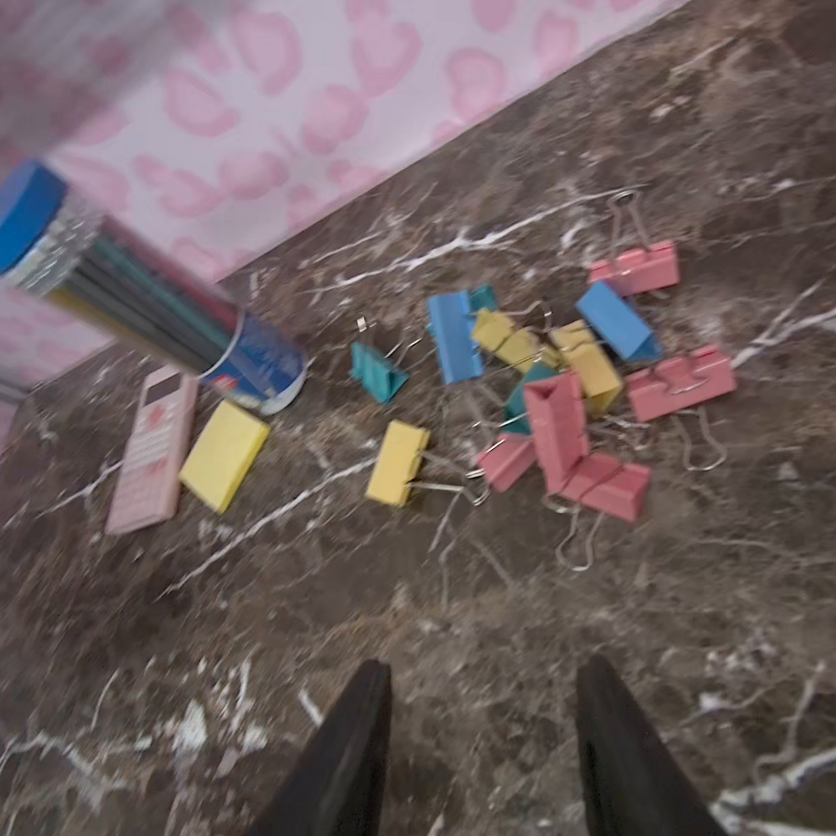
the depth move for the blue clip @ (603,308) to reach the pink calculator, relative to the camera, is farther
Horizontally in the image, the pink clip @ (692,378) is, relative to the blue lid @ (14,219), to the right.
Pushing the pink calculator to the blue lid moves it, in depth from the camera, closer
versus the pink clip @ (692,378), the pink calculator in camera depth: farther
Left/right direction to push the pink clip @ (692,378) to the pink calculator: left.
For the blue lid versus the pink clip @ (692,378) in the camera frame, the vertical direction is up.
